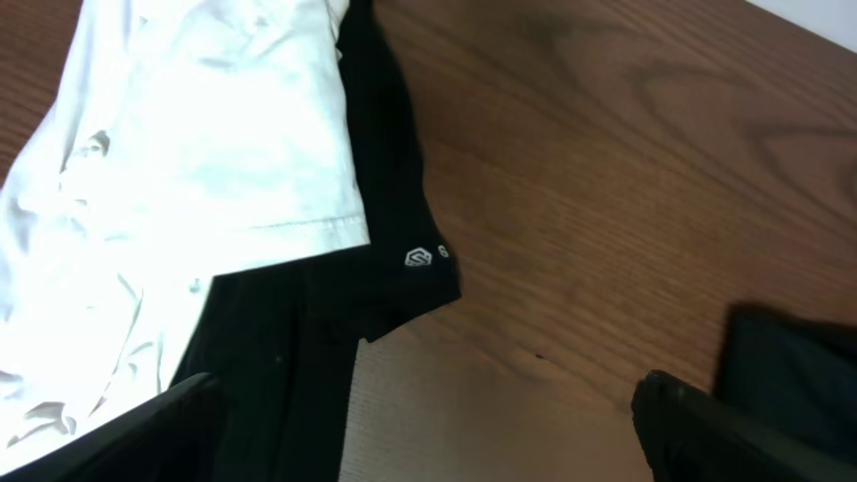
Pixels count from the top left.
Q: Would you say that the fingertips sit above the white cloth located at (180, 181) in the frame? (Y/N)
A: N.
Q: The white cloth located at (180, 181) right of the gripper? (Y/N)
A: N.
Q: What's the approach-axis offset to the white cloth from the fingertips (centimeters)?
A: About 19 cm.
